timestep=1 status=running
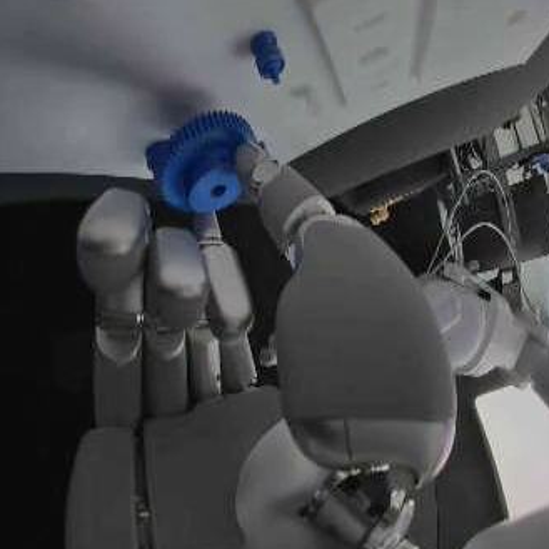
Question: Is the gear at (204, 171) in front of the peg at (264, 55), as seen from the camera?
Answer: No

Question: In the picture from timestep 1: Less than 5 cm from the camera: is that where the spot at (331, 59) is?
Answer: No

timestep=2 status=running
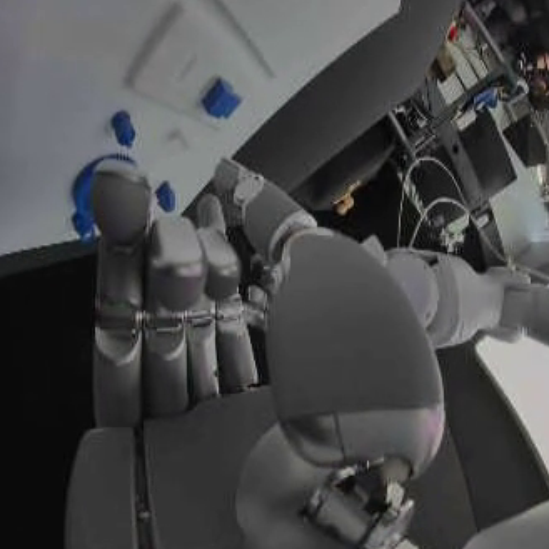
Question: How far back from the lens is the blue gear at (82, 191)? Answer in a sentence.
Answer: The depth at the blue gear at (82, 191) is 12.8 cm.

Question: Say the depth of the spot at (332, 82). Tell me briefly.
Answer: The depth at the spot at (332, 82) is 25.3 cm.

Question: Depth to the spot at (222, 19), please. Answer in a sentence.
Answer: The z-distance from the camera to the spot at (222, 19) is 10.1 cm.

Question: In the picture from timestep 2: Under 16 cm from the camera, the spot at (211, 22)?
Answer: Yes

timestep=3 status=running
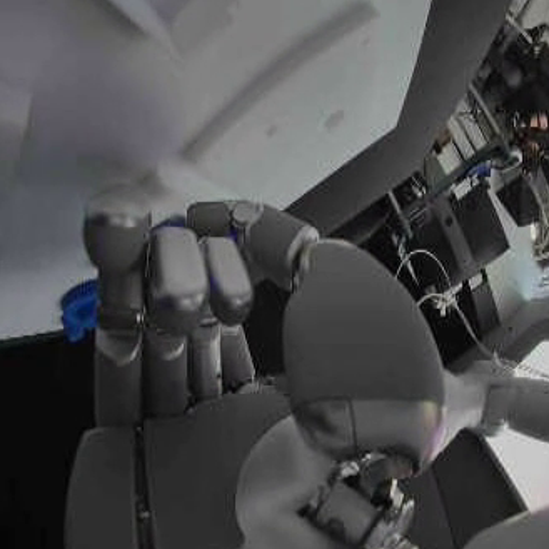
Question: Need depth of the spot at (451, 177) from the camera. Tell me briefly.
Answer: The spot at (451, 177) is at a depth of 76.8 cm.

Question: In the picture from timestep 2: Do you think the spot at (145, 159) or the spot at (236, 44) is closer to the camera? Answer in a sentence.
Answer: Weighing the spot at (145, 159) against the spot at (236, 44) for camera distance, the nearer is the spot at (236, 44).

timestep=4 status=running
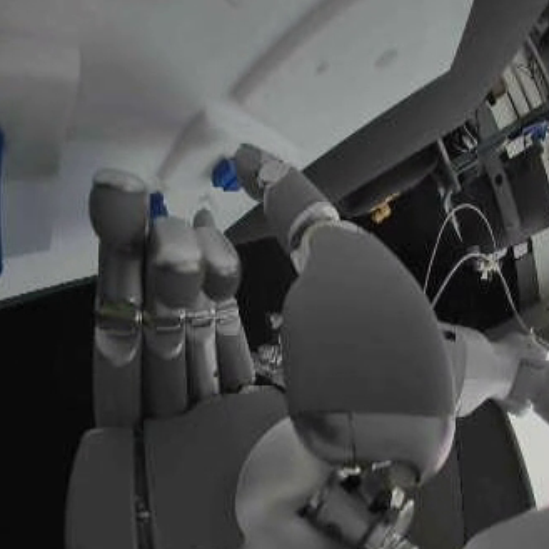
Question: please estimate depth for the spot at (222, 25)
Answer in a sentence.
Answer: In this image, the depth of the spot at (222, 25) is roughly 6.3 cm.

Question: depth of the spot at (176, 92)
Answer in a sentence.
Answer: From the lens, the spot at (176, 92) is about 8.0 cm away.

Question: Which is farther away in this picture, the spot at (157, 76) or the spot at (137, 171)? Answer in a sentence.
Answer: Of the spot at (157, 76) and the spot at (137, 171), the one farther from the camera is the spot at (137, 171).

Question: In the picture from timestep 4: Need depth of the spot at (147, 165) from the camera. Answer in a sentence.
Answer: The z-distance from the camera to the spot at (147, 165) is 11.2 cm.

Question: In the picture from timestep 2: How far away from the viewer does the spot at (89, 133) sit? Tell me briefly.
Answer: The depth of the spot at (89, 133) is 10.5 cm.

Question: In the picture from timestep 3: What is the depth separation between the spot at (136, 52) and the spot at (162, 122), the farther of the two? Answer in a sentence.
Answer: The depth gap between the spot at (136, 52) and the farther spot at (162, 122) is 3.0 cm.

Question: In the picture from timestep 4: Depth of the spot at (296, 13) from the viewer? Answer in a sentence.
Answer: The camera sees the spot at (296, 13) at a depth of 7.0 cm.

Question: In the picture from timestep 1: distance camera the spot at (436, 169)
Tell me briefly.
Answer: The spot at (436, 169) sits 99.9 cm from the camera.

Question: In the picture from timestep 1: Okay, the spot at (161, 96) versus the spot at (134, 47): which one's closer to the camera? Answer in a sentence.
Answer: Of the two, the spot at (161, 96) and the spot at (134, 47), the one nearest the camera is the spot at (134, 47).

